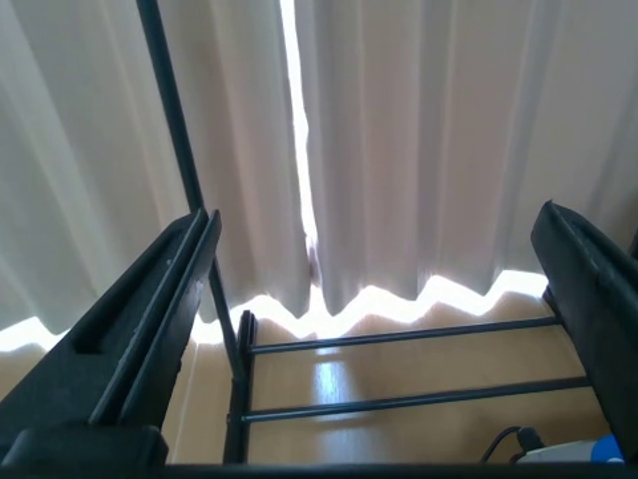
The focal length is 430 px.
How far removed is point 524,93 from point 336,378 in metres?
0.664

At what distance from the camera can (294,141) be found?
782mm

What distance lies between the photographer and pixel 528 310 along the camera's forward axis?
3.322ft

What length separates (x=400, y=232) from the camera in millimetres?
920

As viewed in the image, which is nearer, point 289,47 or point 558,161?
point 289,47

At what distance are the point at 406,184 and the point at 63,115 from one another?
60.9 cm

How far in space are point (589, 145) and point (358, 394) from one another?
0.683 meters

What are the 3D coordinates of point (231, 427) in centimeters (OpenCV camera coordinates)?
(-16.6, 35.7, 83.2)

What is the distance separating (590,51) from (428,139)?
1.031 ft

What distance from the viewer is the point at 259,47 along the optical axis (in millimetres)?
689

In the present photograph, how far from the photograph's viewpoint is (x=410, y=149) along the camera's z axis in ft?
2.610

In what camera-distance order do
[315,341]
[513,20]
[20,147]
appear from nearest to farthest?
[513,20] < [20,147] < [315,341]

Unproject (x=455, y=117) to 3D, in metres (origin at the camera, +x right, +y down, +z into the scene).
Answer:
(0.251, -0.227, 0.789)

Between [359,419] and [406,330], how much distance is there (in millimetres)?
244

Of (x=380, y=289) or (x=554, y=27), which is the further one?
(x=380, y=289)

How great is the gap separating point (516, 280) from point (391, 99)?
23.29 inches

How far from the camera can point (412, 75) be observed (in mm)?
710

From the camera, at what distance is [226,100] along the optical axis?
2.575 feet

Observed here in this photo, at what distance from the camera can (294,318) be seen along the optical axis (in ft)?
3.448

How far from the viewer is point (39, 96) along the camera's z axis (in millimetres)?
716

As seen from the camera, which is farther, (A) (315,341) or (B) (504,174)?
(A) (315,341)

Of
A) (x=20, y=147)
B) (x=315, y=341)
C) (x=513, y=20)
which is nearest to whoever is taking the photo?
(x=513, y=20)

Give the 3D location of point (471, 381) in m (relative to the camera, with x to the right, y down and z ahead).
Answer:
(0.314, 0.293, 0.883)
